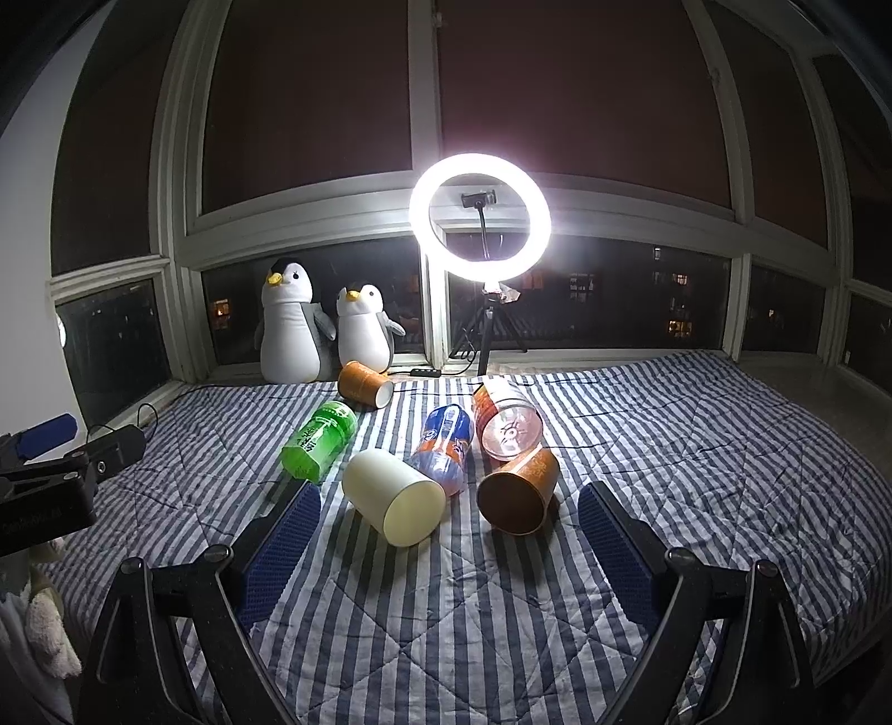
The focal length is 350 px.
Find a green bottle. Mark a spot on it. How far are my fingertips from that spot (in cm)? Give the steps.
Where the fingertips would meet: pixel (450, 481), depth ≈ 12.9 cm
Green bottle: pixel (318, 438), depth ≈ 41.1 cm
Forward = object depth - fingertip depth = 41.1 - 12.9 = 28.2 cm
Right of the fingertips ≈ -16.4 cm
Down from the fingertips ≈ 2.9 cm
Distance = sqrt(forward^2 + right^2 + down^2) = sqrt(28.2^2 + (-16.4)^2 + 2.9^2) = 32.8 cm
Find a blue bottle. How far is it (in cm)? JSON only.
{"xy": [444, 446], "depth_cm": 37.3}
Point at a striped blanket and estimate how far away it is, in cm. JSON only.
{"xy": [641, 435], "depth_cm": 45.5}
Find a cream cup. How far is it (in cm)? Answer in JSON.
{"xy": [393, 497], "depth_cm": 28.7}
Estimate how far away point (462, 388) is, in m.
0.655
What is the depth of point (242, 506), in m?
0.352
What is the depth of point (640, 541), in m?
0.076
